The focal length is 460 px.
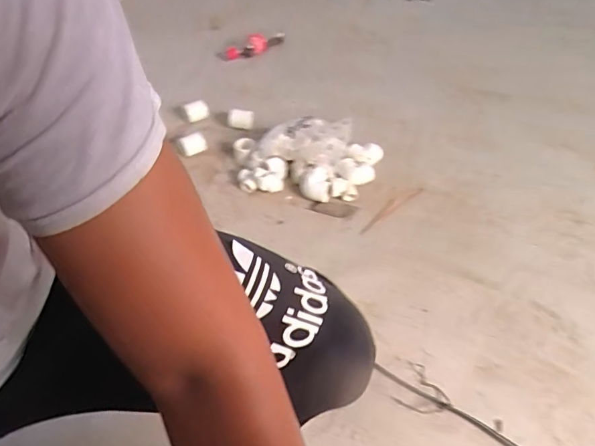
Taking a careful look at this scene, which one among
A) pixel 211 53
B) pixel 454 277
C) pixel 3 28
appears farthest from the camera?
pixel 211 53

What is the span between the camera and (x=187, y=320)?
26.6 cm

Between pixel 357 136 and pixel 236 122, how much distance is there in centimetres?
31.6

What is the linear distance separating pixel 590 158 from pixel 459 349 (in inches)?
22.69

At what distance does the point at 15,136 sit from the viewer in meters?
0.193

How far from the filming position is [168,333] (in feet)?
0.864

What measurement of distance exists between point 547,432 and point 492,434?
81 millimetres

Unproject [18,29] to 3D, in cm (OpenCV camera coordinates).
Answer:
(-10.8, -7.5, 17.8)

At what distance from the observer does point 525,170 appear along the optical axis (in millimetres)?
1078

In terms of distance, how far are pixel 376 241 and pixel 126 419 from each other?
51.7 cm

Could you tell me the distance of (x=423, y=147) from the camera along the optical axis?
108.5 centimetres

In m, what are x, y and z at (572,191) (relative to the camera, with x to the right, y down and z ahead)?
(0.576, -0.066, 0.967)

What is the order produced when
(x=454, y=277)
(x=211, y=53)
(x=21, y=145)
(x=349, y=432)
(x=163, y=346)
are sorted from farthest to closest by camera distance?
1. (x=211, y=53)
2. (x=454, y=277)
3. (x=349, y=432)
4. (x=163, y=346)
5. (x=21, y=145)

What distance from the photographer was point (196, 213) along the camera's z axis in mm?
265

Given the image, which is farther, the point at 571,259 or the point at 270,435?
the point at 571,259

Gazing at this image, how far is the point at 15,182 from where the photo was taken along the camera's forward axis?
20.2cm

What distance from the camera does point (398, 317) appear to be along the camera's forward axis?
78.7cm

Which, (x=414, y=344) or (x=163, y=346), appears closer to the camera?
(x=163, y=346)

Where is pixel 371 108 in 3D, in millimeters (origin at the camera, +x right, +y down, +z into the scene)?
(180, -277, 1119)

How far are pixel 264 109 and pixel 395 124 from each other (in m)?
0.378

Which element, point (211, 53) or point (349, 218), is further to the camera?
point (211, 53)

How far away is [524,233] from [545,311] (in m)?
0.168

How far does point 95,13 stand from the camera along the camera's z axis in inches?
7.90
